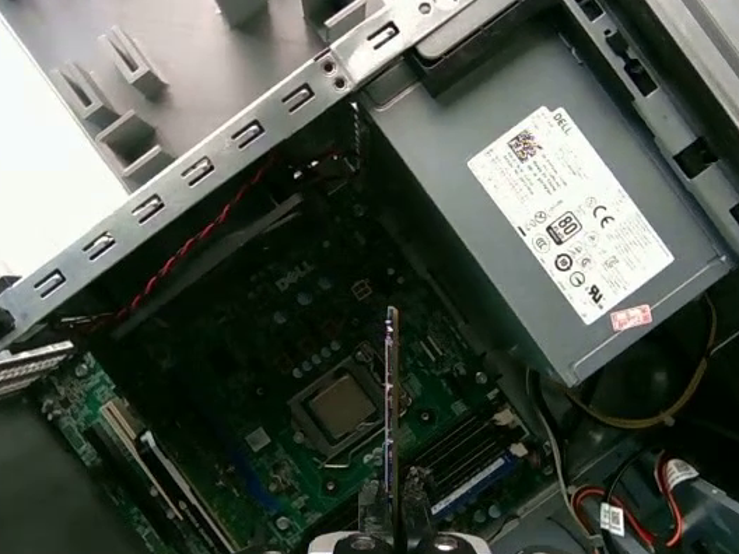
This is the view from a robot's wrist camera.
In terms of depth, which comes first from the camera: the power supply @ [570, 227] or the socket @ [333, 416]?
the power supply
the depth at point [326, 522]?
13.6 inches
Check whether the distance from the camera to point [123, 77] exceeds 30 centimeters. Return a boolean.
true
